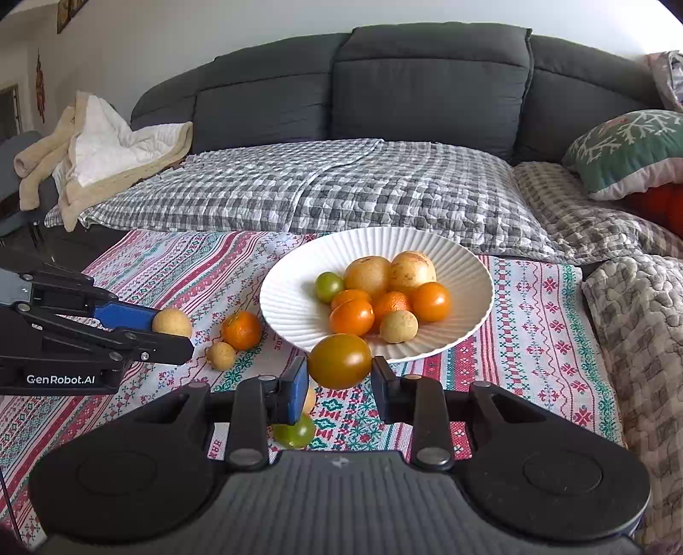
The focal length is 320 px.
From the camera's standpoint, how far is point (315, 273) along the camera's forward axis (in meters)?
0.338

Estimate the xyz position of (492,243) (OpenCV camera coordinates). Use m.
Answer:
(0.182, -0.056, 0.344)

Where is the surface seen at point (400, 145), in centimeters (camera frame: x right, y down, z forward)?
(15.8, -37.3, 75.2)

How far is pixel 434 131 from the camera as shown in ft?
2.441

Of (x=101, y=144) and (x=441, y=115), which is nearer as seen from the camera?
(x=441, y=115)

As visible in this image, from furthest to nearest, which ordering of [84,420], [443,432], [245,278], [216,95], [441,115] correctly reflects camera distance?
1. [216,95]
2. [441,115]
3. [245,278]
4. [84,420]
5. [443,432]

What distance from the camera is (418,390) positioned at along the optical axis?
0.297ft

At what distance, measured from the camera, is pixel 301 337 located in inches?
9.49

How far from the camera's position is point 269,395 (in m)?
0.096

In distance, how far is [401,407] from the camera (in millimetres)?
98

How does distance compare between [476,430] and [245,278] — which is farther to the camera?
[245,278]

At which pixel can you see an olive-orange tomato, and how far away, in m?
(339, 360), 0.137 m

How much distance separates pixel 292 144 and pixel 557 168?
2.376 feet

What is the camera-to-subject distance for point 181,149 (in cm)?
104.5

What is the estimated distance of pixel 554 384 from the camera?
0.195 metres

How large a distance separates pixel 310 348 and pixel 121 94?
6.600 feet

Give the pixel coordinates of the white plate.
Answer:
[478, 328]

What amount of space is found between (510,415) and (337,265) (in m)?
0.287

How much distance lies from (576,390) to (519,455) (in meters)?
0.202
